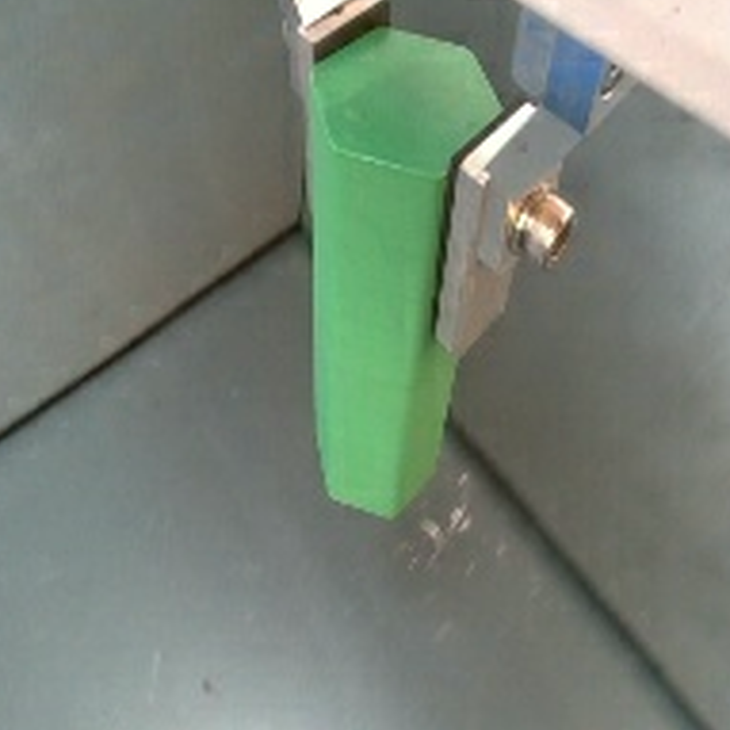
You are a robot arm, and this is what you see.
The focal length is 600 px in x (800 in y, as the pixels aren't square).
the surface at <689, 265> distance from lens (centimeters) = 26.5
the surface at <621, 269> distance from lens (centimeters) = 28.1
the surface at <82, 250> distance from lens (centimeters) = 33.2
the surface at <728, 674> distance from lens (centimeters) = 25.0
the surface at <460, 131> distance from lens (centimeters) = 12.5
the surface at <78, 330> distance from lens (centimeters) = 33.5
